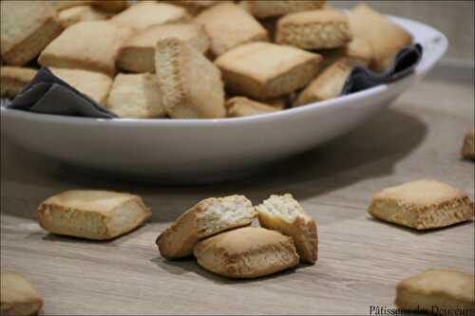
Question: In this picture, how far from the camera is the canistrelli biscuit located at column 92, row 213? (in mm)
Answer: 612 mm

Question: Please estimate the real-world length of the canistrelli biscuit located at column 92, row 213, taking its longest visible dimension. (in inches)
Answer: 2.0 in

